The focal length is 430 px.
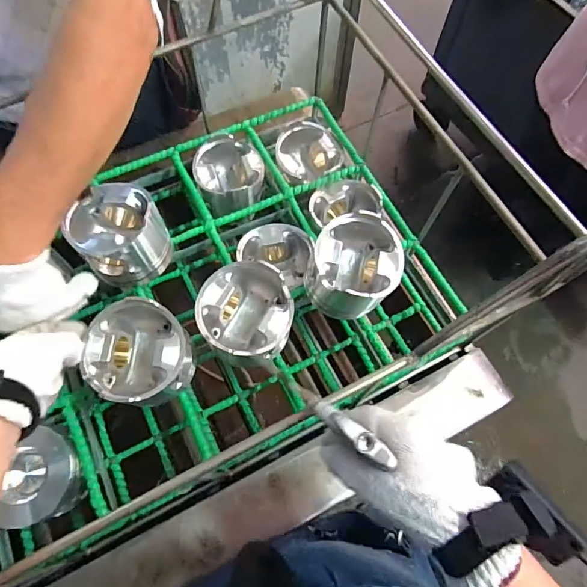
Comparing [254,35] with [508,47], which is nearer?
[508,47]

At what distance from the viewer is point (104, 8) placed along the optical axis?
1.150 feet

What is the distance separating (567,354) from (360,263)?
116.5 cm

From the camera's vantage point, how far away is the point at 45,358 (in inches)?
15.91

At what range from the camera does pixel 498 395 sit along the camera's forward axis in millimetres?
622

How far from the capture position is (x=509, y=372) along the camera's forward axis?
1375 millimetres

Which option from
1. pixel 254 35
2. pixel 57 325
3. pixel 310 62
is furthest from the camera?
pixel 310 62

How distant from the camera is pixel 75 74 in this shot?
35.8cm

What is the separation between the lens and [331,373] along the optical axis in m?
0.649

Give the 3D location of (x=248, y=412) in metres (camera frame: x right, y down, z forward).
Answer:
(-0.066, 0.176, 0.631)

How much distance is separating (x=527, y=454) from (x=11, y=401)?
1.376 meters

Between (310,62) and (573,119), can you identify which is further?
(310,62)

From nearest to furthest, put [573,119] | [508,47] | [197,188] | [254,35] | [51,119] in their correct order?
[51,119] < [197,188] < [573,119] < [508,47] < [254,35]

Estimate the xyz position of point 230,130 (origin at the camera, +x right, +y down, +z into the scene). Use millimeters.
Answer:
(-103, -264, 694)

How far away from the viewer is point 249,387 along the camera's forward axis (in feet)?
2.090

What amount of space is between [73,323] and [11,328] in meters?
0.065

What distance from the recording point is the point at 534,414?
1.310 m

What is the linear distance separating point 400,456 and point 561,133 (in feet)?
2.610

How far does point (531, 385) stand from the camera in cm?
134.4

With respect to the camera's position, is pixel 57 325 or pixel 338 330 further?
pixel 338 330

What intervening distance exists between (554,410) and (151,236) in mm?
1322

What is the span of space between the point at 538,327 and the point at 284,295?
48.02 inches

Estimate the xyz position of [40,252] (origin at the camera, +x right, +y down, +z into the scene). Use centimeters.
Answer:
(-24.3, -3.9, 41.1)
